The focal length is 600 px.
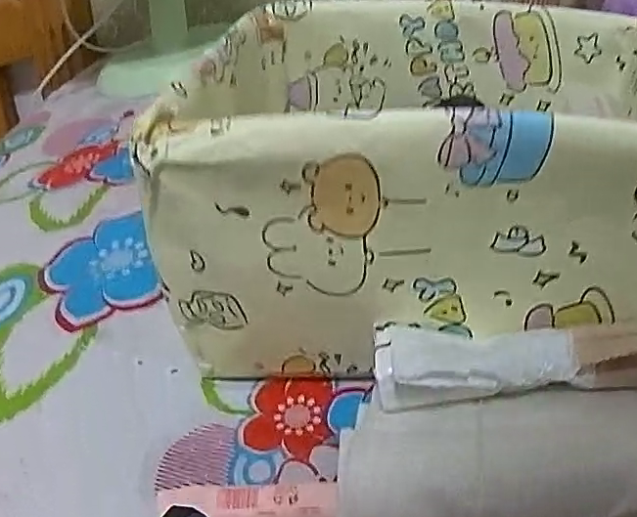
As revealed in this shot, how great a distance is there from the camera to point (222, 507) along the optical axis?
0.162 metres

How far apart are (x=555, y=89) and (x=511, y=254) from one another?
0.491ft

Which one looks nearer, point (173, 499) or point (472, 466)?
point (472, 466)

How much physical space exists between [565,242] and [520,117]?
0.137ft

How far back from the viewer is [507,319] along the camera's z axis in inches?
7.09

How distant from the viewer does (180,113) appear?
184 millimetres

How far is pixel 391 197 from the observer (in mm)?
157

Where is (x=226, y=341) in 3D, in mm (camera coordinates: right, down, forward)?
(-31, 27, 199)

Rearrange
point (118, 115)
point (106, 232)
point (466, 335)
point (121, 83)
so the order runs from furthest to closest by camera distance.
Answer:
point (121, 83), point (118, 115), point (106, 232), point (466, 335)

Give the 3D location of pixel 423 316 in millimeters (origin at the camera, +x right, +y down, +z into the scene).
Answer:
(32, 18, 182)

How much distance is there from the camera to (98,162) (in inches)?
15.72

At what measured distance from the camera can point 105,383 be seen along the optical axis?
224 mm

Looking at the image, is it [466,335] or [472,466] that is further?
[466,335]

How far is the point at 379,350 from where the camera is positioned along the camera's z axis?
16.8 cm

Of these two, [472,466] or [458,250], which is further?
[458,250]

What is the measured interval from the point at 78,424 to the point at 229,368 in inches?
2.49

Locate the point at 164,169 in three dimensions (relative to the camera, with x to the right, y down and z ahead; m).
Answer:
(-0.041, -0.024, 0.156)

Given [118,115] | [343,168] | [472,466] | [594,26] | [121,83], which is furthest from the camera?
[121,83]

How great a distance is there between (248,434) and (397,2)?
0.203 metres

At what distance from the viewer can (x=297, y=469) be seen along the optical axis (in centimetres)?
18.1

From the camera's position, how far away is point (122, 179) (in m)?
0.370

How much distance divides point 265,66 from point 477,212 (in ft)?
0.514
